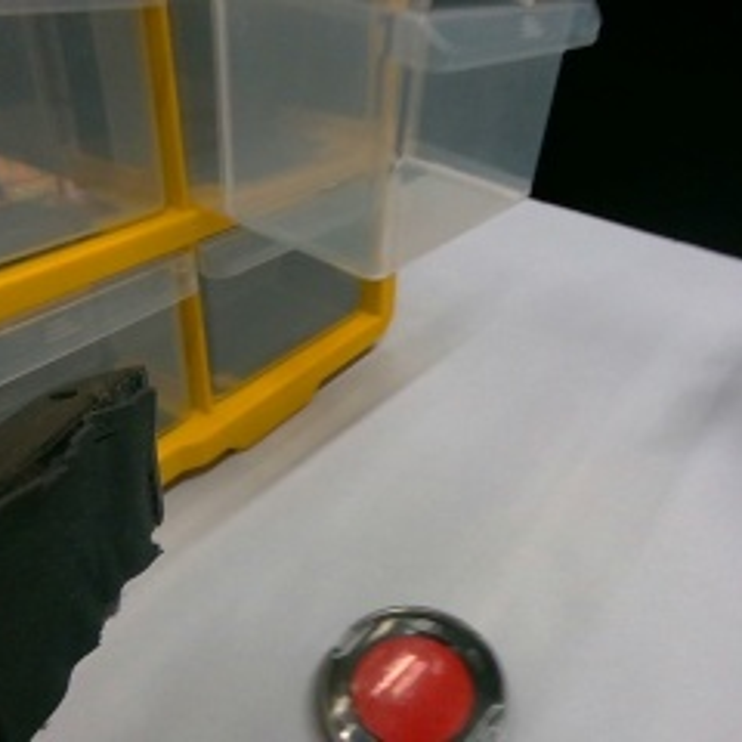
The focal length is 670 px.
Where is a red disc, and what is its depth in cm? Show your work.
Location: (412, 684)
Endpoints: (350, 689), (474, 689)
Apparent size = 474 − 350 = 124 px
Real size ≈ 4.1 cm
Depth = focal length × real size / apparent size = 670 × 4.1 / 124 = 22.2 cm
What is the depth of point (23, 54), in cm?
18.5
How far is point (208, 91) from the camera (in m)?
0.222
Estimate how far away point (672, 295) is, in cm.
49.4
